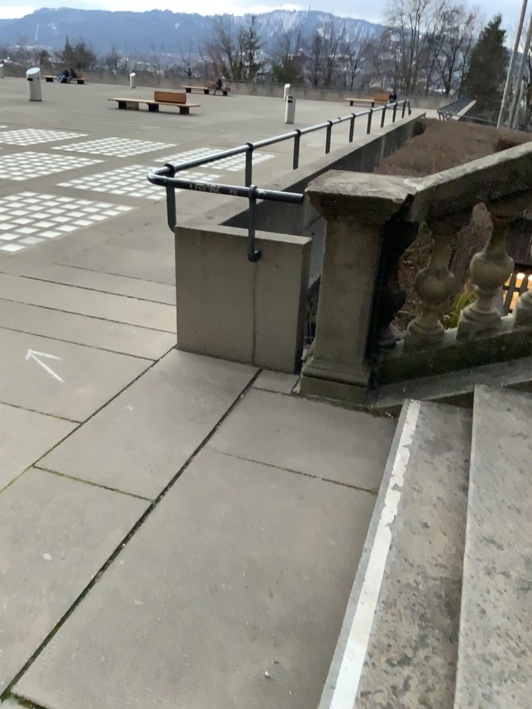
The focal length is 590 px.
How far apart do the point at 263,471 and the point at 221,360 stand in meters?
1.07

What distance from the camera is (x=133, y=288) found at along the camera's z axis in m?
4.56

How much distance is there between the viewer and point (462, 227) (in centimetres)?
293

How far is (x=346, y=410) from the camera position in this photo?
3.18m

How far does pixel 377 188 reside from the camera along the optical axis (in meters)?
2.75

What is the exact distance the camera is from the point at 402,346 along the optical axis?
3262 mm

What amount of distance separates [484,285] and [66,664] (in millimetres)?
2468

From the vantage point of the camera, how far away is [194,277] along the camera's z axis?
3475mm

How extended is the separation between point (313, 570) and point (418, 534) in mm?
404

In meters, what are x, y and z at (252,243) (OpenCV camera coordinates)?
(-0.07, -0.56, 3.23)

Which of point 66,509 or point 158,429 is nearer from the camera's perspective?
point 66,509

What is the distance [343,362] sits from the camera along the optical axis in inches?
124

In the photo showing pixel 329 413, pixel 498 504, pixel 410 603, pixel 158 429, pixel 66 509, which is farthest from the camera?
pixel 329 413

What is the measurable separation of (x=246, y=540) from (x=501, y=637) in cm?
97

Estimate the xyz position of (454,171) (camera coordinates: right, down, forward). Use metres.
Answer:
(0.89, -0.82, 2.76)

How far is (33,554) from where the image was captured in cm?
211

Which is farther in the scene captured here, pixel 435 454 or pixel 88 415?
pixel 88 415

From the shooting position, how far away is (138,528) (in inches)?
88.9

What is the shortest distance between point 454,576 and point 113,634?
1114 millimetres

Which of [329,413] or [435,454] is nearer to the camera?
[435,454]

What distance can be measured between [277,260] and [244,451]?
1071mm

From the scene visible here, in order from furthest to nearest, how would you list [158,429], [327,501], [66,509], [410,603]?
[158,429]
[327,501]
[66,509]
[410,603]

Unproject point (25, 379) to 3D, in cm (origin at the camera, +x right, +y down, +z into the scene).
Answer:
(-131, 18, 322)
